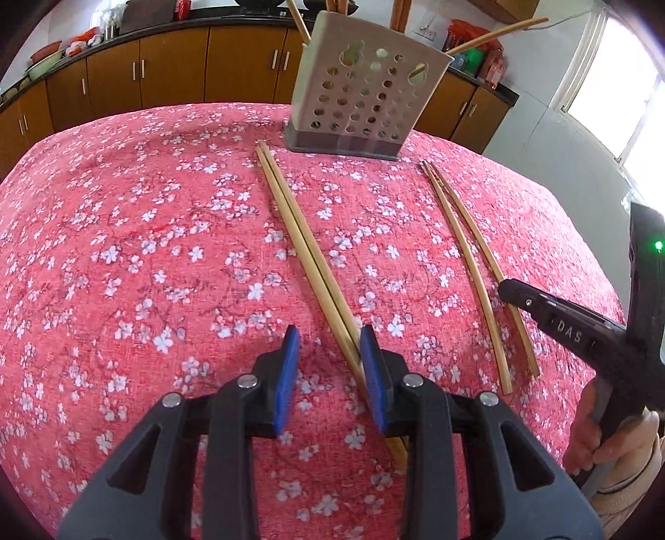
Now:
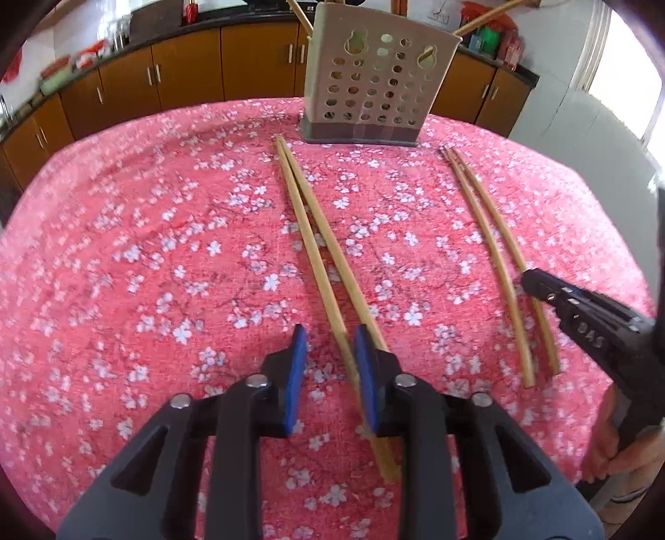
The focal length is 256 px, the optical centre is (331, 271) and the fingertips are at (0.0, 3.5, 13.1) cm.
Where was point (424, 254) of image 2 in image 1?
[405, 267]
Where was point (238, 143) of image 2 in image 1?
[222, 146]
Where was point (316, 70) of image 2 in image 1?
[308, 78]
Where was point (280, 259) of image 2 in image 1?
[264, 268]
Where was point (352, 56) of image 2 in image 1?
[345, 68]
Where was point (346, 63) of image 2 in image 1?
[339, 74]
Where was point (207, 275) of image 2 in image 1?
[188, 281]
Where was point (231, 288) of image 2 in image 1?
[214, 296]
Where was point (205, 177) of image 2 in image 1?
[188, 179]
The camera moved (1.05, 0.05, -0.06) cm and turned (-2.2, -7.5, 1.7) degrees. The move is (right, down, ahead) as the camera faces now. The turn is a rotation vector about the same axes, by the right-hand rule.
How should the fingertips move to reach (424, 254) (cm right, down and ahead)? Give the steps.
Match in image 1: (405, 267)
Lens distortion: too large to triangulate
Estimated depth ≈ 16.7 cm
Right of the camera ≈ 6.4 cm
Down from the camera ≈ -1.1 cm
Offset = (right, down, depth) - fingertips = (6.4, -1.1, 16.7) - (0.0, 3.5, 13.1) = (6.4, -4.6, 3.6) cm
Would the fingertips close on that exact spot? no
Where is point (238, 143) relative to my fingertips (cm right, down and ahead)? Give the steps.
Match in image 1: (222, 146)
Lens distortion: too large to triangulate
Estimated depth ≈ 21.7 cm
Right of the camera ≈ -9.1 cm
Down from the camera ≈ -12.5 cm
Offset = (right, down, depth) - fingertips = (-9.1, -12.5, 21.7) - (0.0, 3.5, 13.1) = (-9.1, -16.0, 8.6) cm
Would the fingertips close on that exact spot? no
